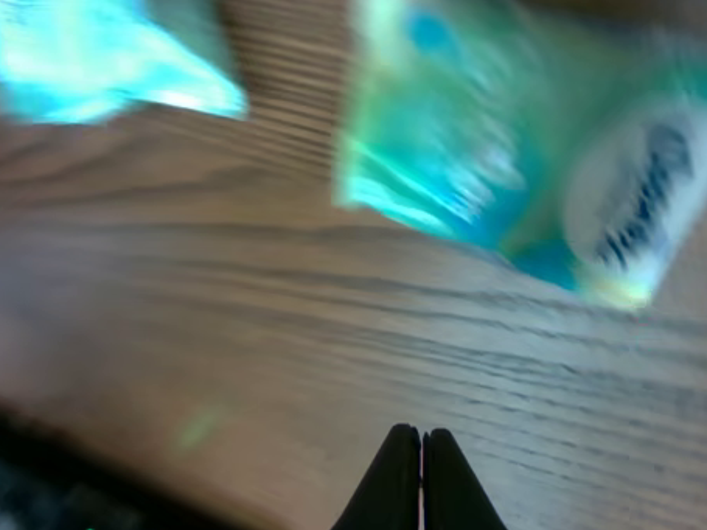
(1) The mint wipes packet seen at <546, 128>, left of the hand or right of it?
Solution: right
(2) My hand camera: how far up or down to the mint wipes packet seen at <546, 128> from my aim, in inches?
Solution: up by 2.1in
(3) At what distance from the camera does the mint wipes packet seen at <546, 128> appear, in inches?
Solution: 4.6in
